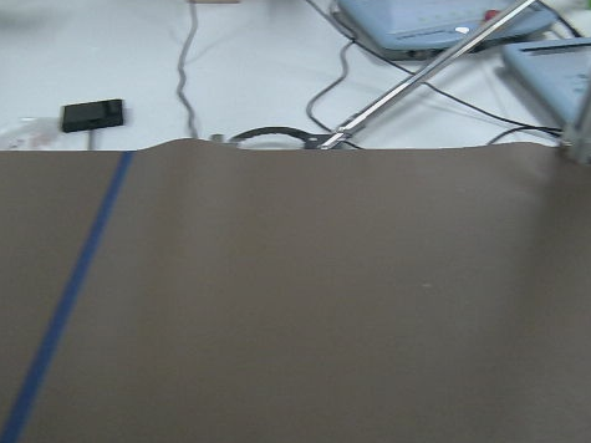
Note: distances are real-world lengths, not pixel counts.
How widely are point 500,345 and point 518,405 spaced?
0.129 ft

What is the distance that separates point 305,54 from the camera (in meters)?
0.86

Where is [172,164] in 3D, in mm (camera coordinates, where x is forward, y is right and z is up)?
(475, -100, 46)

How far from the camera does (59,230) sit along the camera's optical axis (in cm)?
42.1

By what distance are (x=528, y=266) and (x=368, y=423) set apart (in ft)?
0.54

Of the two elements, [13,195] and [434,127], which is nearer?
[13,195]

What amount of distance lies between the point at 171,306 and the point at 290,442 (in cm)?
11.8

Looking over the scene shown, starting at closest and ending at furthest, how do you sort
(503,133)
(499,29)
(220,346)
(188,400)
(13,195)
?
(188,400), (220,346), (13,195), (503,133), (499,29)

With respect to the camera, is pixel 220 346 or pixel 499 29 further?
pixel 499 29

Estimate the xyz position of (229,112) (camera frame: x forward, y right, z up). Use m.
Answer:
(0.739, -0.084, 0.139)

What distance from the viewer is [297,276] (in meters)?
0.39

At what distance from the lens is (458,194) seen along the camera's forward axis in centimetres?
44.6

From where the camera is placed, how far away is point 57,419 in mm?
312

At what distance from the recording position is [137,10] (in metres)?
0.97

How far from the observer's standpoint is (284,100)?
2.499ft

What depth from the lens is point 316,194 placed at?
44.8 cm

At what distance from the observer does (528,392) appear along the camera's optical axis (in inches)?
12.60

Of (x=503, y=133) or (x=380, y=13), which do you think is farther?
(x=380, y=13)

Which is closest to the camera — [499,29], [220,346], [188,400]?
[188,400]

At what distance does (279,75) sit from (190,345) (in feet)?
1.78

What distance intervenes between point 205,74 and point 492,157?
1.530ft

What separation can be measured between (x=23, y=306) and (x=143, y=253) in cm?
8.1

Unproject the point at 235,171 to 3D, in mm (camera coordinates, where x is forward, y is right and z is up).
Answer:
(471, -48, 41)
